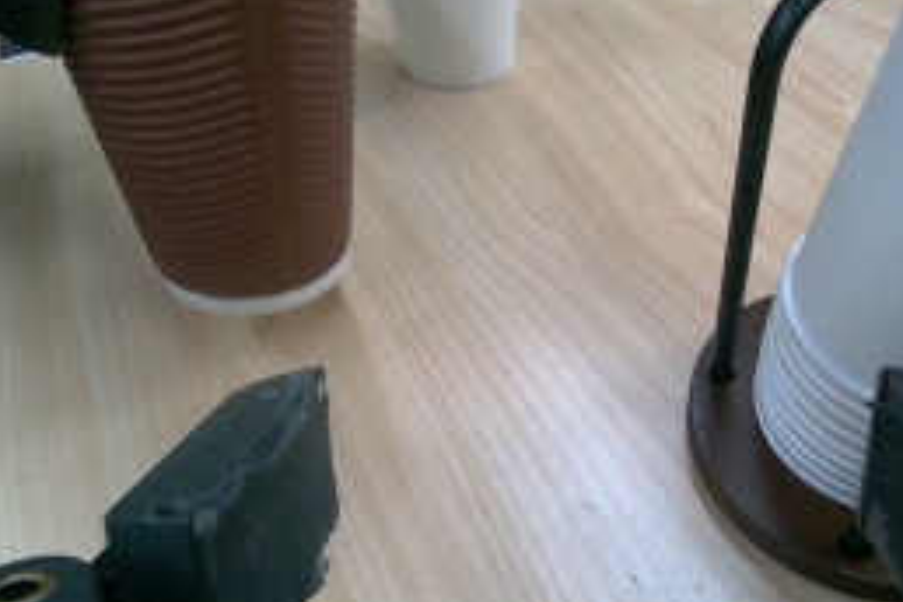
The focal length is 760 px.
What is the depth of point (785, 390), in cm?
19.8
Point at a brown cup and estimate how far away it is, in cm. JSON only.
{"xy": [208, 40], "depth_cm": 17.9}
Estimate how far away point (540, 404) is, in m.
0.246
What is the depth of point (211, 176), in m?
0.205
